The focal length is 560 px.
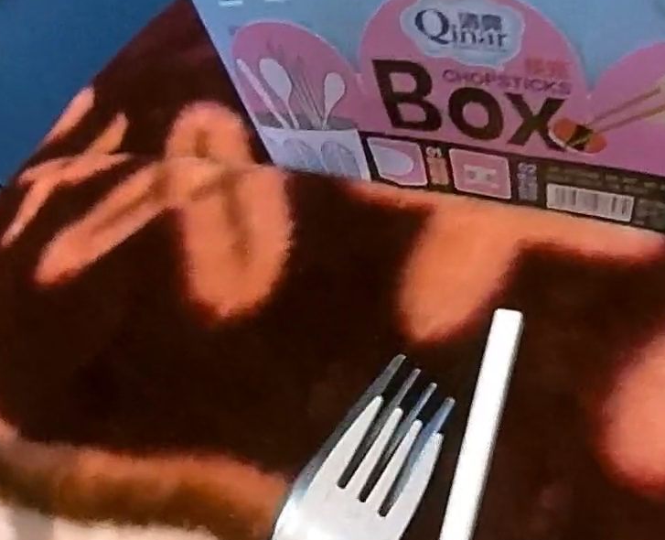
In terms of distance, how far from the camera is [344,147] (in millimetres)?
189

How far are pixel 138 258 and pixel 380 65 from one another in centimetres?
11.3

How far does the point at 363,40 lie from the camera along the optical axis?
147mm

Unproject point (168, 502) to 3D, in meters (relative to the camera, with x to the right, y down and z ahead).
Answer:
(-0.048, 0.061, 0.143)

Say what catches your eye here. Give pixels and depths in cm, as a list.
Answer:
- box [526, 58]: 12.7 cm
- white spoon [471, 470]: 11.4 cm
- metal fork [353, 515]: 11.8 cm

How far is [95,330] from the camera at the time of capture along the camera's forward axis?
0.637 feet

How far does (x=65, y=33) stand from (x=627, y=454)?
0.657m

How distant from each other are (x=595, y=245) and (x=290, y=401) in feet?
0.311

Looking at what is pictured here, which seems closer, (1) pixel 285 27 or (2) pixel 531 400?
(2) pixel 531 400

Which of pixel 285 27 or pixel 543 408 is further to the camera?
pixel 285 27

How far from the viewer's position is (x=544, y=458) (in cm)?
11.5

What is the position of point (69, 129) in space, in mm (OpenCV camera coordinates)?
(-172, -100, 331)

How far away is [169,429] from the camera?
0.513ft

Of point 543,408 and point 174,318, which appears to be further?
point 174,318

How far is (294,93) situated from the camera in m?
0.178

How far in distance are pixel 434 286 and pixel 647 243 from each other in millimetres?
63

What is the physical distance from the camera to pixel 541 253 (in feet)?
0.494

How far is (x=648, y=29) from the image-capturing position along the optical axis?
0.105 meters
